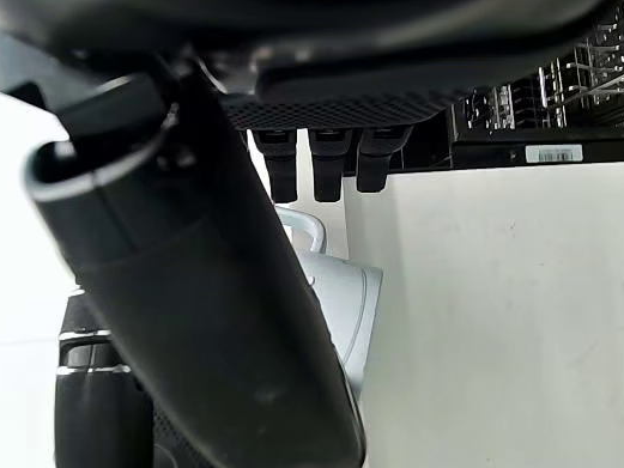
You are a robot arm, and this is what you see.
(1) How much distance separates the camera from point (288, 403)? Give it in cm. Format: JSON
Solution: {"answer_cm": 7.1}
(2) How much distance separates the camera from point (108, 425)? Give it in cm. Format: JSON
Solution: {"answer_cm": 12.5}
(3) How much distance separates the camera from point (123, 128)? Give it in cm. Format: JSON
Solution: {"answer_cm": 4.8}
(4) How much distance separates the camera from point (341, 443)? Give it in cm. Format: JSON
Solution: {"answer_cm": 8.3}
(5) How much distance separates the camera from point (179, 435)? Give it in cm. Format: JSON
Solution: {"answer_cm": 14.5}
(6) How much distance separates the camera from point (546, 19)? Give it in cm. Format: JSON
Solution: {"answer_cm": 4.8}
